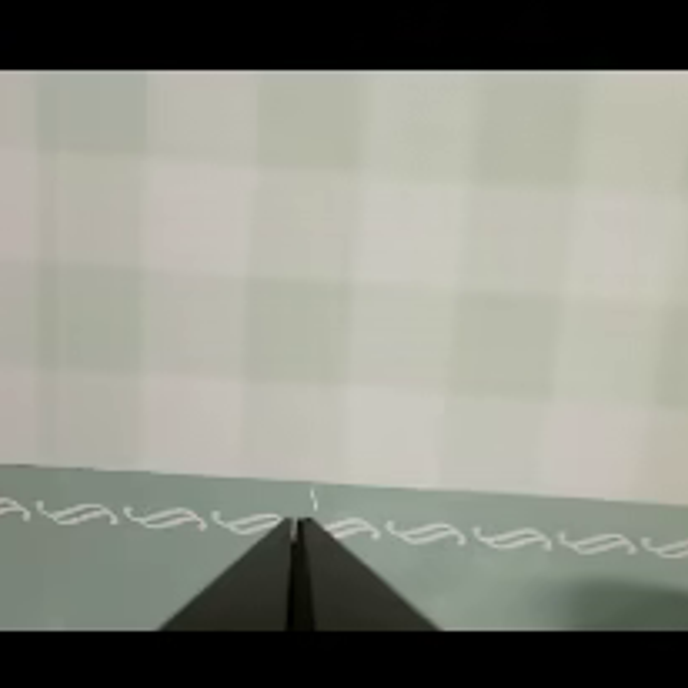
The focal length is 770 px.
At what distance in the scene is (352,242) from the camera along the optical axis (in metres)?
0.32

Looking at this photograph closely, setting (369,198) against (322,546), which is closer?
(322,546)

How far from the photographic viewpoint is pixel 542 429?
1.101 feet

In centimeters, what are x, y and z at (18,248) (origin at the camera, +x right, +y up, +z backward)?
(-13.3, 3.9, -30.6)

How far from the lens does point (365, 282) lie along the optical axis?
0.32m

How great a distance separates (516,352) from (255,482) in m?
0.12

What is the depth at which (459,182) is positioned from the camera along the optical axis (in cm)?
31.7

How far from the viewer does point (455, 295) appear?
323mm

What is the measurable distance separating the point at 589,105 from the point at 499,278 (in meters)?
0.07

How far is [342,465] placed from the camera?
333 mm

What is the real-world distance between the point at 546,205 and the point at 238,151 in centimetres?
12.6

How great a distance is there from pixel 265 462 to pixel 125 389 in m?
0.07

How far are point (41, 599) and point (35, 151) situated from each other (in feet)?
0.64

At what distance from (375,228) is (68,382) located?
0.14m

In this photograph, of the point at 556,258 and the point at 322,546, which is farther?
the point at 556,258

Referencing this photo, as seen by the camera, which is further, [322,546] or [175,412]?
[175,412]

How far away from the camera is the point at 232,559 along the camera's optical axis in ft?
1.10

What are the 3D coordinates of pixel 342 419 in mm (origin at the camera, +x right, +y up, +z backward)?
(-1, -32, -330)

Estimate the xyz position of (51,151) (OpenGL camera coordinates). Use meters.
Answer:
(-0.116, 0.076, -0.302)

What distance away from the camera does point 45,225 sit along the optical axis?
0.31 metres

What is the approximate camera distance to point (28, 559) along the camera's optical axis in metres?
0.33
